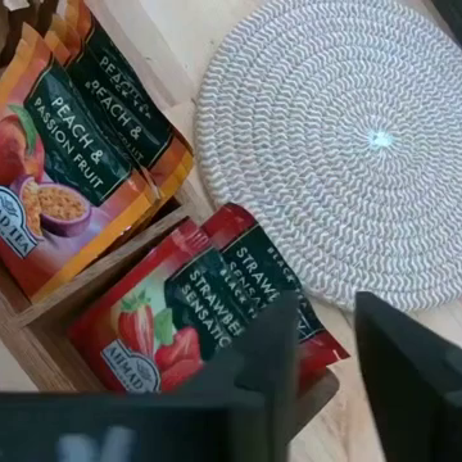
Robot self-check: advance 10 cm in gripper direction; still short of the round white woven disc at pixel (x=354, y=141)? Yes.
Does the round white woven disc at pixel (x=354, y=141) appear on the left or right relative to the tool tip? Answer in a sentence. With the gripper as reference, the round white woven disc at pixel (x=354, y=141) sits to the right.
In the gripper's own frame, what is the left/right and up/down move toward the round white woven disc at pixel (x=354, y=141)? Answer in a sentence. To center the round white woven disc at pixel (x=354, y=141) on the tool axis, the gripper moves 2.8 cm to the right and 2.3 cm up.
